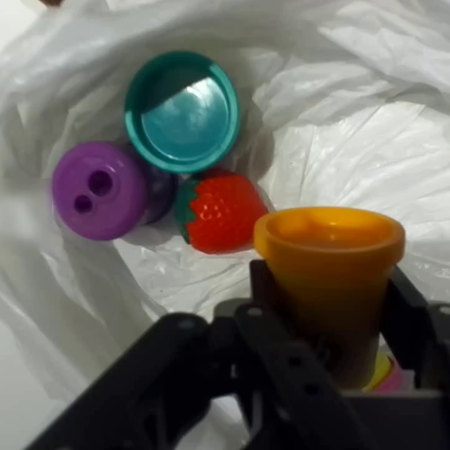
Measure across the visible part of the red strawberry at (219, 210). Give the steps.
True size ≈ 4.2 cm
Edges: (180, 232), (256, 191)
Apparent size = √((256 − 180)² + (232 − 191)²) = 86 px
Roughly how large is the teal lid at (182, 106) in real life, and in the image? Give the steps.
True size ≈ 5.0 cm
Edges: (182, 51), (182, 172)
Apparent size = 172 − 51 = 121 px
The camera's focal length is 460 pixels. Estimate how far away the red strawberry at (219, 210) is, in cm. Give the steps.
Depth = focal length × true size ÷ apparent size = 460 × 4.2 ÷ 86 = 22.5 cm
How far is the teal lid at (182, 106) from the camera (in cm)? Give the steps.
Depth = focal length × true size ÷ apparent size = 460 × 5.0 ÷ 121 = 19.0 cm
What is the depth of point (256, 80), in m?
0.23
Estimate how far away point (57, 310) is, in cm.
19.2
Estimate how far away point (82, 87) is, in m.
0.21
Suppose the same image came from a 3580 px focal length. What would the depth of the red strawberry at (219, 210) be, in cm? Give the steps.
Depth = focal length × true size ÷ apparent size = 3580 × 4.2 ÷ 86 = 174.8 cm
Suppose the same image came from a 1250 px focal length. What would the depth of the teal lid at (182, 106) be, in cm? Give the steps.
Depth = focal length × true size ÷ apparent size = 1250 × 5.0 ÷ 121 = 51.7 cm
